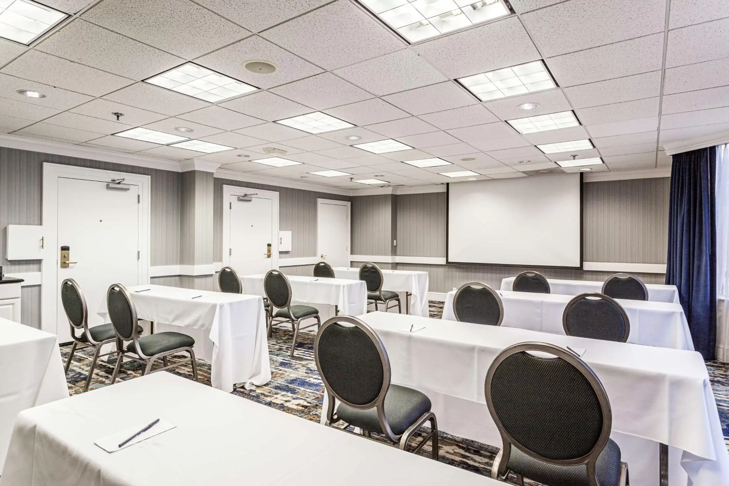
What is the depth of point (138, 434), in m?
1.260
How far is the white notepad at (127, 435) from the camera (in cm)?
119.6
